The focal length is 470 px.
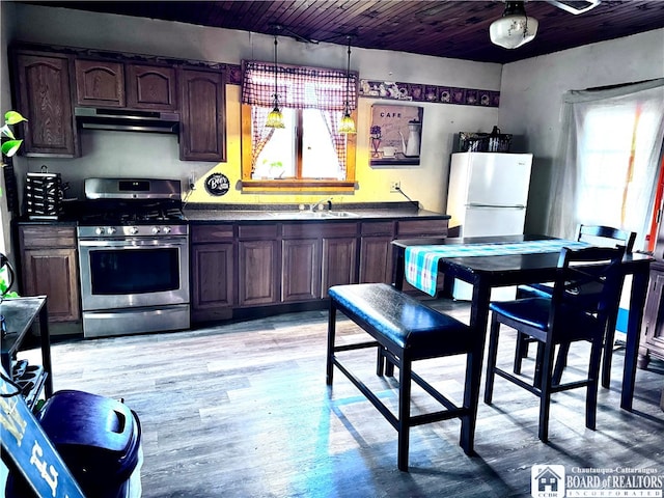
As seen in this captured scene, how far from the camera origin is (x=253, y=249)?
3.88 m

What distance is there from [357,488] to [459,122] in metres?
4.12

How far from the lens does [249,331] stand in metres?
3.72

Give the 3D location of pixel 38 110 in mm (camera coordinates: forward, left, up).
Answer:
(3350, 2100, 993)

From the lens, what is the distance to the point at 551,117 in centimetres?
459

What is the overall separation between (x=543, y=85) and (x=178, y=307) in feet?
13.2

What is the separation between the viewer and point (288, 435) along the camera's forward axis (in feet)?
7.52

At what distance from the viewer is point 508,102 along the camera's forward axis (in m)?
5.08

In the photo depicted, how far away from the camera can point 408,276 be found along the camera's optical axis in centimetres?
262

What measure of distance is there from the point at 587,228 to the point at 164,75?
127 inches

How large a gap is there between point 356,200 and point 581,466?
3.16 metres

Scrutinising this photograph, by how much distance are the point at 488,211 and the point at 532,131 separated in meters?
1.05

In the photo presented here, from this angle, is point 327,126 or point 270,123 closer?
point 270,123

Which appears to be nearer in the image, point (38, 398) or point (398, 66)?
point (38, 398)

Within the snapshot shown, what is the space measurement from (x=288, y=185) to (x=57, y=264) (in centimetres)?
206

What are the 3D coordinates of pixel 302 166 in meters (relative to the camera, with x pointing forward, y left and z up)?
(4.52, 0.29, 0.80)

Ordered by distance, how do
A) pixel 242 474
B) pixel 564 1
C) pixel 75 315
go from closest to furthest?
pixel 242 474 → pixel 564 1 → pixel 75 315

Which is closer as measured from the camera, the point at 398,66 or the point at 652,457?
the point at 652,457

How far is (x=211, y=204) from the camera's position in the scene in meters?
4.20

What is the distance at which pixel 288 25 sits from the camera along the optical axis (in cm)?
387

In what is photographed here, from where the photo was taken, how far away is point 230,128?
4.18 metres

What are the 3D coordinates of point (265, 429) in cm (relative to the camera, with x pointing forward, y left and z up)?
(234, 34, -90)

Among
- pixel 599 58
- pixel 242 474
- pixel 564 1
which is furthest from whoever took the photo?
pixel 599 58
